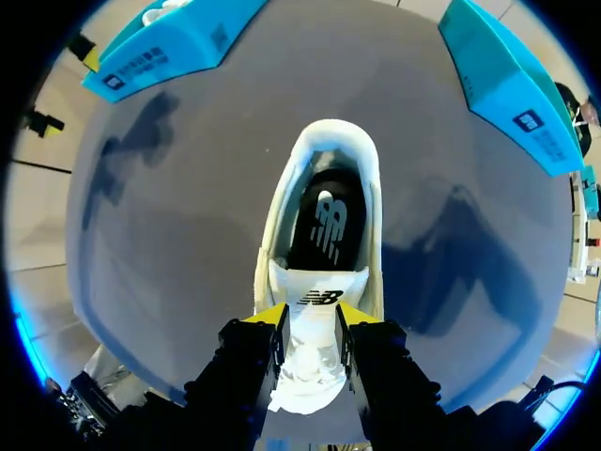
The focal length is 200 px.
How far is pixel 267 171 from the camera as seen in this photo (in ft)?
0.677

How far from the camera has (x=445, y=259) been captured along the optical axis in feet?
0.671

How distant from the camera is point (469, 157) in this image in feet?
0.659

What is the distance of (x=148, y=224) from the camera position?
211mm

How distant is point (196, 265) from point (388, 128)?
0.286 meters

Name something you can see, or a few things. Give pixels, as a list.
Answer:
- dark insole [325, 231]

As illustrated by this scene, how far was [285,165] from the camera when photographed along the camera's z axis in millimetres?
206

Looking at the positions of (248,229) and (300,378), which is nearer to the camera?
(300,378)

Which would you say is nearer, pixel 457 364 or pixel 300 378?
pixel 300 378

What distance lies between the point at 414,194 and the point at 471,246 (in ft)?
0.382

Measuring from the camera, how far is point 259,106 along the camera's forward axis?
0.672ft

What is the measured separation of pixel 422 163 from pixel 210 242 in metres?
0.269

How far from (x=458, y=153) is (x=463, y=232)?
108mm

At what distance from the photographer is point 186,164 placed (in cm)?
20.8

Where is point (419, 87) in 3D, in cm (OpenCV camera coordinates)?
(15.4, -20.9, 20.0)

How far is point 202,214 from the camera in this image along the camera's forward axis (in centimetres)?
20.9

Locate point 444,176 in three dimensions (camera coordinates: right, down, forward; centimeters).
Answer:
(16.6, -6.9, 20.2)
